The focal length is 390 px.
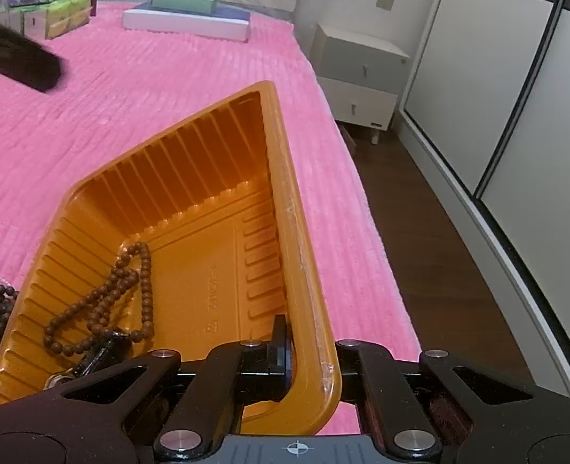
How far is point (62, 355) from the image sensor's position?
0.216 meters

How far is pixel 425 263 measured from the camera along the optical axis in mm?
1244

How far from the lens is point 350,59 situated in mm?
1600

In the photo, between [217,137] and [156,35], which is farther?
[156,35]

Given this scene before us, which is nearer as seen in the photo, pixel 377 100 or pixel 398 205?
pixel 398 205

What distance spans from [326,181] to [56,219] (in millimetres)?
313

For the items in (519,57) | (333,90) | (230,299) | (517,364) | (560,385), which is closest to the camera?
(230,299)

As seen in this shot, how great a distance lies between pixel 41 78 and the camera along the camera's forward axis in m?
0.161

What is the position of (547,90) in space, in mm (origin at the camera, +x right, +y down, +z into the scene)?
(831, -451, 1009)

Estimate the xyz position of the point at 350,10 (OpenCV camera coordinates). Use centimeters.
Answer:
(31.6, -109.0, 174.0)

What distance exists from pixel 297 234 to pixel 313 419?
67mm

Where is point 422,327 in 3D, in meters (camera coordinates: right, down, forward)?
(0.376, 0.264, 1.030)

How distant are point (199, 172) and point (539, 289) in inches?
44.29

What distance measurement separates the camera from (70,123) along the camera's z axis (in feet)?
1.576

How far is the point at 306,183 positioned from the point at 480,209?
1.119 m

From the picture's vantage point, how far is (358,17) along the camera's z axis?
1.769m

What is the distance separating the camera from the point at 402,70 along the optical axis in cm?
163.0

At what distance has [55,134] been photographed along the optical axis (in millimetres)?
451

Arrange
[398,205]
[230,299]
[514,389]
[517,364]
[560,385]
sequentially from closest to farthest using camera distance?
1. [514,389]
2. [230,299]
3. [560,385]
4. [517,364]
5. [398,205]

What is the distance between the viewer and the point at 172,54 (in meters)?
0.784

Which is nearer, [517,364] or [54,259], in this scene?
[54,259]

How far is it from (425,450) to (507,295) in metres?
1.267
